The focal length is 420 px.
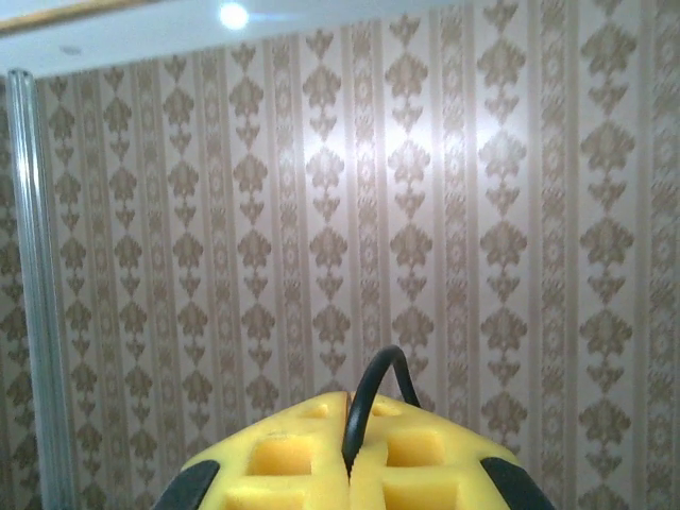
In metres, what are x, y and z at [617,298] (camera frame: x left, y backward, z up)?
(-0.398, -0.595, -0.063)

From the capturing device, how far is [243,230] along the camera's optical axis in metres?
0.754

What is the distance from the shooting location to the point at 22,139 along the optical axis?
830 mm

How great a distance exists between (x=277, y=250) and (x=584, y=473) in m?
0.605

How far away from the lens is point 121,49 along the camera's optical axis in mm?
2520

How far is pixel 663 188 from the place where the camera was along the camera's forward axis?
1.863ft

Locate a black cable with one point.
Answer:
(374, 376)

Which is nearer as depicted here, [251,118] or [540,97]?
[540,97]

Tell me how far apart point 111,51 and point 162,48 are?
0.376 meters

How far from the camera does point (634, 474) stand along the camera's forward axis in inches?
23.94

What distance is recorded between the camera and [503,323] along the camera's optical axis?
0.644 meters

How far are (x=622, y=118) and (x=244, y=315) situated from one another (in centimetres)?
67.6

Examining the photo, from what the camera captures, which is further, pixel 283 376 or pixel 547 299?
pixel 283 376

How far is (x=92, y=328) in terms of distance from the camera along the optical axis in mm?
868

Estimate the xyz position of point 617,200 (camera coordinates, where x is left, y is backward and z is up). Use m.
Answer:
(-0.391, -0.585, 0.078)

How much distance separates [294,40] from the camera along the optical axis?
0.697 metres

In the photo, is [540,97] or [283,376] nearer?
[540,97]

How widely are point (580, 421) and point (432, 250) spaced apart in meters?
0.341
